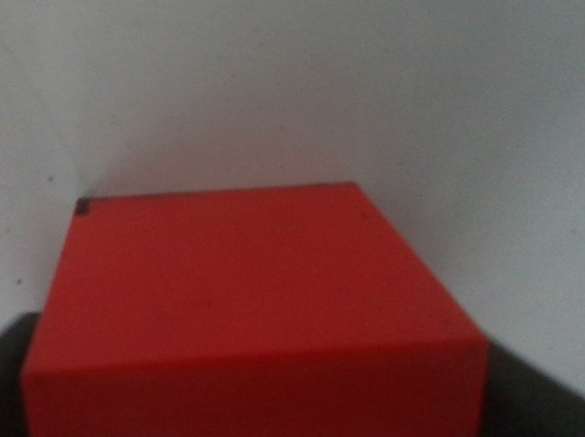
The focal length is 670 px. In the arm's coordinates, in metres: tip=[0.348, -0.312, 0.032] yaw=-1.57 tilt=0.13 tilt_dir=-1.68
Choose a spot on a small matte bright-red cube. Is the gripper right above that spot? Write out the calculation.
Small matte bright-red cube: pixel (254, 325)
Where the gripper would land: (217, 304)
Gap right in the picture ~ 0.000 m
Gap up in the picture ~ 0.024 m, ignoring height (the point only appears below the landing spot because of the viewpoint)
Picture right, in the arm's axes = (cos(yaw), sin(yaw)) = (cos(-1.57), sin(-1.57)) = (0.001, -1.000)
Picture up, in the arm's axes = (-sin(yaw), cos(yaw)) = (1.000, 0.001)
Move = gap right * picture right + gap up * picture up = 0.000 * (0.001, -1.000) + 0.024 * (1.000, 0.001) = (0.024, 0.000) m
Target = tip + move = (0.348, -0.312) + (0.024, 0.000) = (0.372, -0.312) m
Distance to move = sqrt(0.024**2 + 0.000**2) = 0.024 m
Lined up (within 0.02 m)? 0.024 >= 0.02, so no
